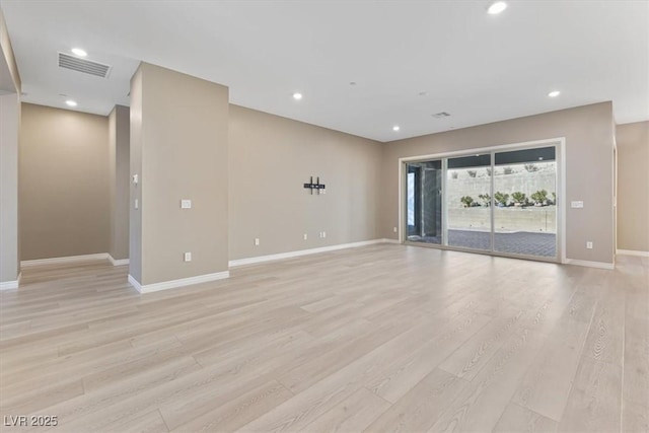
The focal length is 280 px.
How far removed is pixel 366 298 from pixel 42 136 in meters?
6.70

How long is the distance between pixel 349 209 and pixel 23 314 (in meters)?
6.25

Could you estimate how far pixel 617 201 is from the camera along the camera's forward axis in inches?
256

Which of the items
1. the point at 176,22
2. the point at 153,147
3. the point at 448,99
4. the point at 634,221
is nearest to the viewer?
the point at 176,22

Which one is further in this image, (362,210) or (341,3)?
(362,210)

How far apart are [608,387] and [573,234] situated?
4780 millimetres

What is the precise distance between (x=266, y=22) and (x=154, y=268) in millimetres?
3309

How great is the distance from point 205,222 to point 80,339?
6.91 ft

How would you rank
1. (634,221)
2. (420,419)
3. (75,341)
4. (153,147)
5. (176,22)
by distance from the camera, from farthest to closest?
1. (634,221)
2. (153,147)
3. (176,22)
4. (75,341)
5. (420,419)

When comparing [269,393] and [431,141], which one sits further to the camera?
[431,141]

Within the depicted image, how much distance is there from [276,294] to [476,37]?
384 cm

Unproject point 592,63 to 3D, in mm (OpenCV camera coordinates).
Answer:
(3545, -2024, 3756)

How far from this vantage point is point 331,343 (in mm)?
2400

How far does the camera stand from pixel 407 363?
2.08 metres

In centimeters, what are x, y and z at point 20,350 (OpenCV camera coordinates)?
(-243, 107, 227)

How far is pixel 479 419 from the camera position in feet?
5.04

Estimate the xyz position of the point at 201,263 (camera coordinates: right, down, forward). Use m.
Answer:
(-1.85, 0.70, 4.27)

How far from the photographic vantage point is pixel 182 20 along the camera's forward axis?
2926 millimetres

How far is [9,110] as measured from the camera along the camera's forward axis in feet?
12.7

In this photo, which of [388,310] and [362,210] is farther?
[362,210]

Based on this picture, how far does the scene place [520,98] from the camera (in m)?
5.02

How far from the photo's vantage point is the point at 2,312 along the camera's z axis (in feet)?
9.98

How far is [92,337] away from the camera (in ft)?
8.22
